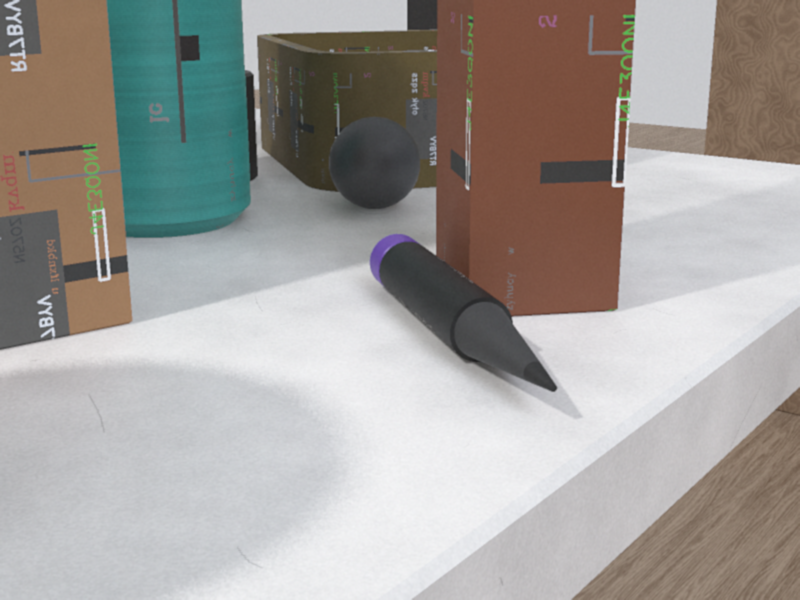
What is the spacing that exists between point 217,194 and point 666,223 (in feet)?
0.505

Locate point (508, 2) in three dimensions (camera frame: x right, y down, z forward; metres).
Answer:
(0.025, -0.069, 0.248)

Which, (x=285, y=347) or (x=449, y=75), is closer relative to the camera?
(x=285, y=347)

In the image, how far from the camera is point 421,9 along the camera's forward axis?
3.108 m

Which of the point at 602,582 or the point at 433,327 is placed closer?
the point at 433,327

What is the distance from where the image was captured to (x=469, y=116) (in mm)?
257

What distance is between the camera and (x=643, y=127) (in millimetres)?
4984

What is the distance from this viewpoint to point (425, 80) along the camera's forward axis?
0.418 metres

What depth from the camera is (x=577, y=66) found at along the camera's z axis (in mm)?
256

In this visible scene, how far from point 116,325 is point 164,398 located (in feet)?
0.168

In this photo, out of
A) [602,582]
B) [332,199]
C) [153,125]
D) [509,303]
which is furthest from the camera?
[602,582]

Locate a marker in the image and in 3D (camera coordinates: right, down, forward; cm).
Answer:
[455,308], at (1.2, 0.2, 23.8)

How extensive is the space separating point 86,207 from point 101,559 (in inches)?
4.50

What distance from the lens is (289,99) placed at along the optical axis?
45.2cm

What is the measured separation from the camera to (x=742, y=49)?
1703 mm

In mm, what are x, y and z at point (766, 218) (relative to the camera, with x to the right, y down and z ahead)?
(129, -29, 377)

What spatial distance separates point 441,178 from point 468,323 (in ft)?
0.241

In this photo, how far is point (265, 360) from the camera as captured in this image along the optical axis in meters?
0.243
